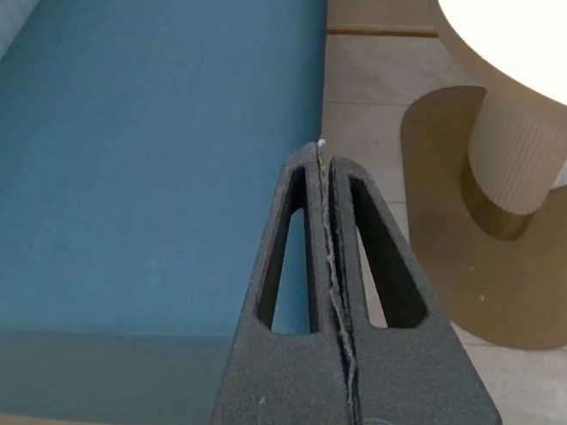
| the spot at pixel (207, 11) depth (from camera) | 92.3 cm |
| sensor-to-spot at pixel (137, 202) distance | 66.9 cm |
| distant one of the spot at pixel (158, 388), the spot at pixel (152, 288) | The spot at pixel (158, 388) |
| the spot at pixel (496, 336) ↔ the spot at pixel (152, 288) distance | 75.0 cm |
| the spot at pixel (27, 303) range from camera | 58.6 cm |
